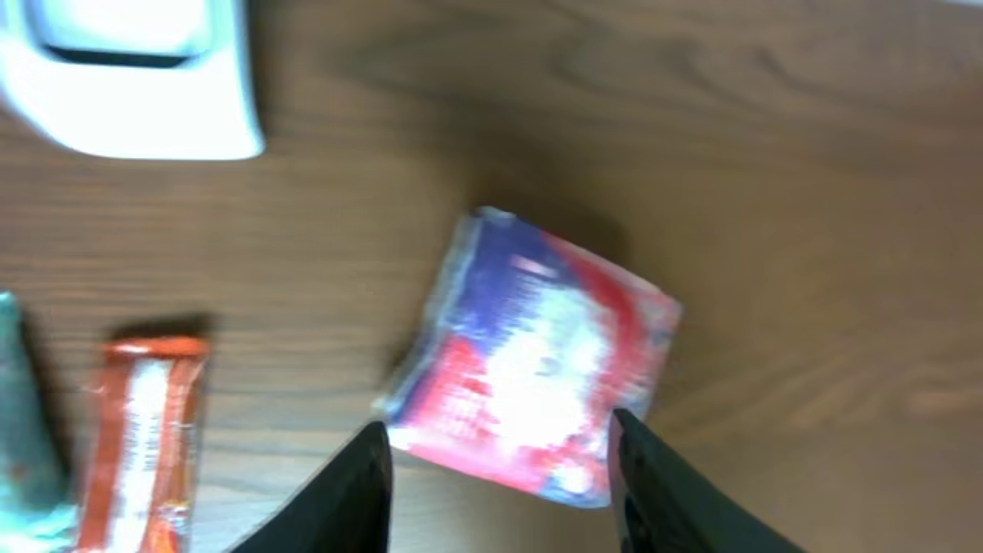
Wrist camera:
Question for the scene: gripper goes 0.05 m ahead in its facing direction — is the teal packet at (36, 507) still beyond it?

yes

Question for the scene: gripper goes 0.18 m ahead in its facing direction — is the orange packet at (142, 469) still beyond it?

no

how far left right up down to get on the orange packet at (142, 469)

left: 0.167 m, down: 0.113 m

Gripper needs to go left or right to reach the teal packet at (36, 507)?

left

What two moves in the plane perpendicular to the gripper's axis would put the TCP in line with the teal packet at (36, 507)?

left: 0.203 m, down: 0.117 m

